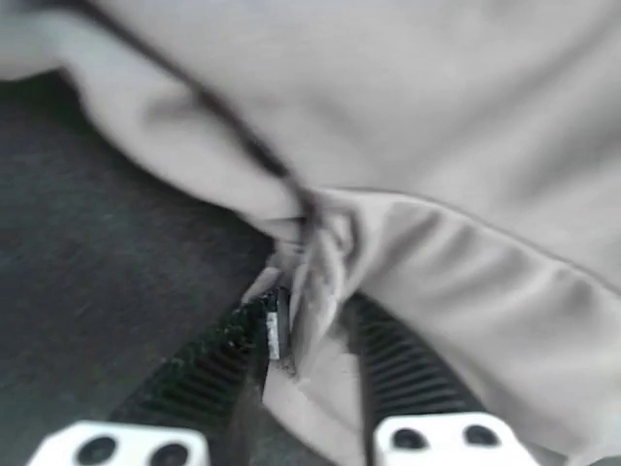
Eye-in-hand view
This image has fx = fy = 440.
lens-to-surface at (80, 160) distance: 132 millimetres
nearer of the surface at (546, 53) and the surface at (105, 234): the surface at (546, 53)
the surface at (463, 287) z distance from camera: 140 millimetres
lens-to-surface at (140, 377) distance: 161 millimetres
depth of the surface at (95, 168): 133 millimetres
the surface at (98, 78) depth: 114 millimetres
real distance the surface at (80, 160) to the surface at (463, 287): 124 millimetres
d(the surface at (98, 78), the surface at (95, 168)): 30 millimetres
